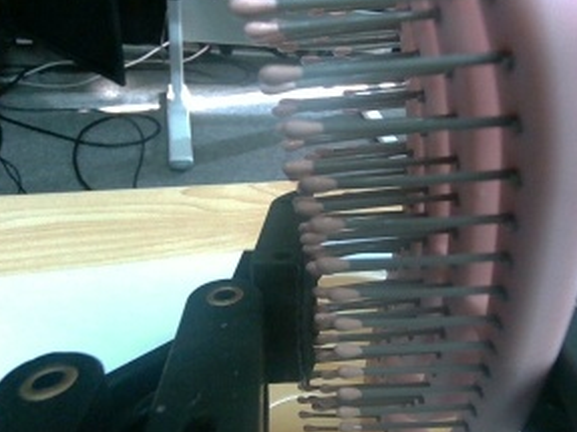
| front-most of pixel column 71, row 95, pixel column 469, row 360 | pixel column 469, row 360 |
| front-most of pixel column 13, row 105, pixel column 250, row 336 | pixel column 250, row 336 |
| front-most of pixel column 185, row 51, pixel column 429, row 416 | pixel column 429, row 416 |
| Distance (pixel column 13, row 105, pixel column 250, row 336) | 168.9 cm |
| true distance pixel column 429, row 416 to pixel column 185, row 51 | 197.4 cm |
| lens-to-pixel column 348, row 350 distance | 7.3 cm |
